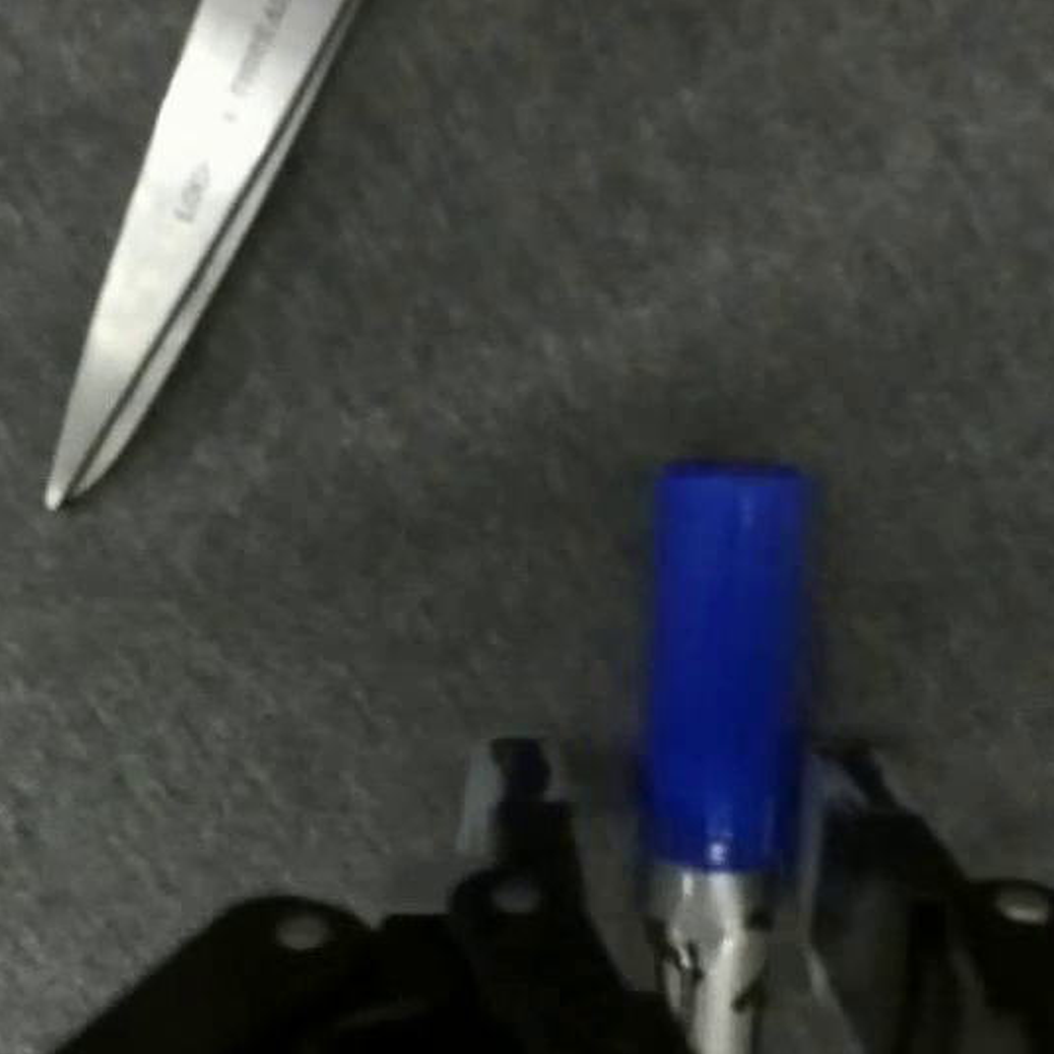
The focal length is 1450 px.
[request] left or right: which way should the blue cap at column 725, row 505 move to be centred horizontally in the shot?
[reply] Left
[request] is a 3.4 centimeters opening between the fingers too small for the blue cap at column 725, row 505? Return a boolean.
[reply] False
